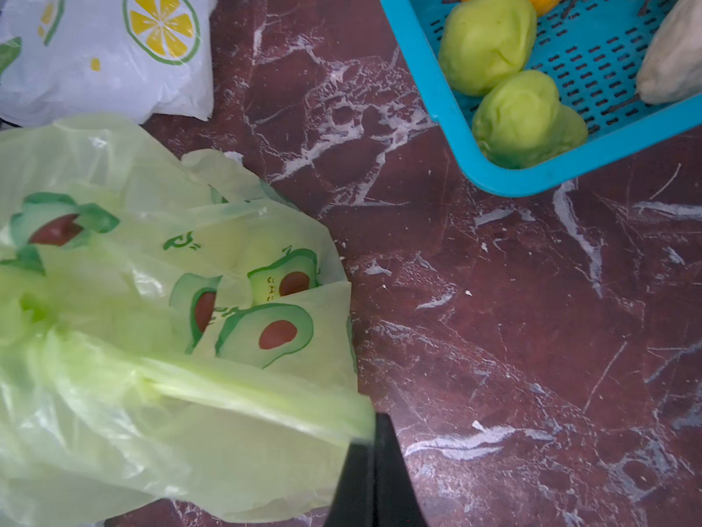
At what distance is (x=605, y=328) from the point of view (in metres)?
0.219

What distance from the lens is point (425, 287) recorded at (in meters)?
0.265

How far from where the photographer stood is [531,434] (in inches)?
8.89

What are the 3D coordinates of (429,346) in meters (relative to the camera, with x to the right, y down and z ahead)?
(0.071, 0.068, 0.258)

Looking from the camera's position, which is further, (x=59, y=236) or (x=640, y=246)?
(x=640, y=246)

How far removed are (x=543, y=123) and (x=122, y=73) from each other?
388 mm

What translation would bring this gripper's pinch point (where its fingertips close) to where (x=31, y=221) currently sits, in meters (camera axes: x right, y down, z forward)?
(-0.130, -0.065, 0.027)

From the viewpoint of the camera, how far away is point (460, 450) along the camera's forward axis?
240 mm

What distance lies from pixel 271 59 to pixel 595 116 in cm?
34.0

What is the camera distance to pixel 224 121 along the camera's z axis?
36.2 centimetres

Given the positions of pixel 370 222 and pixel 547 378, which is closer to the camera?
pixel 547 378

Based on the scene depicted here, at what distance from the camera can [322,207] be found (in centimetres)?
30.8

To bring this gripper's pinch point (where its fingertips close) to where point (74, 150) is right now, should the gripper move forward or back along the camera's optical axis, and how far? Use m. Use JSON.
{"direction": "forward", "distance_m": 0.060}

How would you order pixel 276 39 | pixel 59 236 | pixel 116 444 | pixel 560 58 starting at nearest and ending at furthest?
pixel 116 444, pixel 59 236, pixel 560 58, pixel 276 39

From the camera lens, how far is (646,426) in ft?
0.667

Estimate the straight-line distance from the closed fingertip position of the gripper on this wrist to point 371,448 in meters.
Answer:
0.019

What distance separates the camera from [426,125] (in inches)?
11.21

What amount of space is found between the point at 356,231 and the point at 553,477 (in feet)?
0.814

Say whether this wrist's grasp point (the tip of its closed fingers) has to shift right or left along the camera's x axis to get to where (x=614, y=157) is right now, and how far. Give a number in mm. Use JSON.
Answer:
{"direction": "right", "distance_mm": 128}

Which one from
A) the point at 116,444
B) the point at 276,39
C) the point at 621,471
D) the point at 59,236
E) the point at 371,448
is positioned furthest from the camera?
the point at 276,39

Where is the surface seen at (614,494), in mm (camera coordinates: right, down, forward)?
(194, 158, 205)

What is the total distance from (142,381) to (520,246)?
262 millimetres

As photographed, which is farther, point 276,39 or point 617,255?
point 276,39

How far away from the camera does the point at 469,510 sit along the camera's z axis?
232 mm

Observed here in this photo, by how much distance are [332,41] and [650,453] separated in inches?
17.76

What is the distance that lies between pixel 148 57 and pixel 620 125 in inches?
17.23

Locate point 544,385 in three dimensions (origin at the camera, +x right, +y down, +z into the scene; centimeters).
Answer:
(15.6, 9.1, 22.7)
